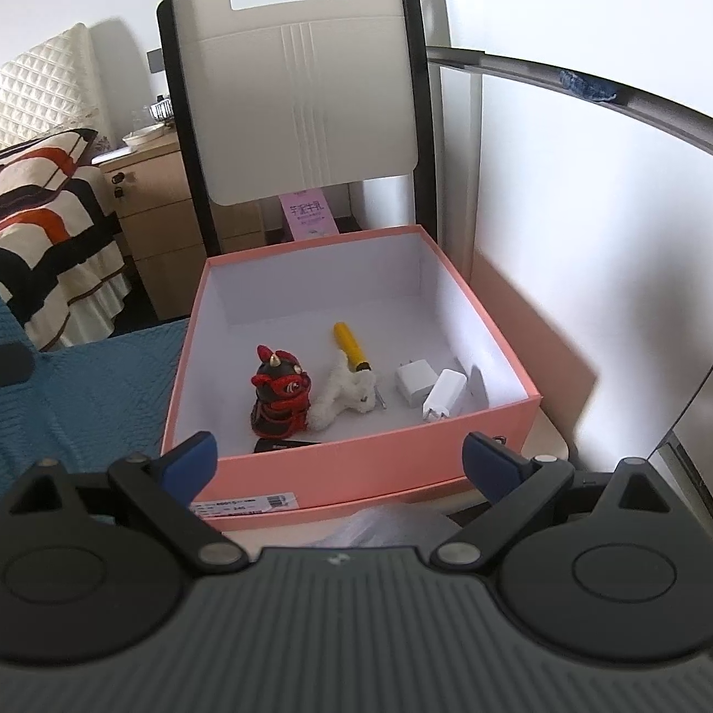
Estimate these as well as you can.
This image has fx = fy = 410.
If this photo were mirrored left-to-right, would the red-and-black figurine at 281,392 appear on the right or left of the white wall panel at 609,264?
right
If the length of the red-and-black figurine at 281,392 is found by multiplying the length of the open pink box at 378,461 by some factor, would a factor bigger than 1 be wrong?
yes
Wedging a spacer between the white wall panel at 609,264 and the red-and-black figurine at 281,392, should it be placed just left or right of the white wall panel at 609,264 in the image?
left
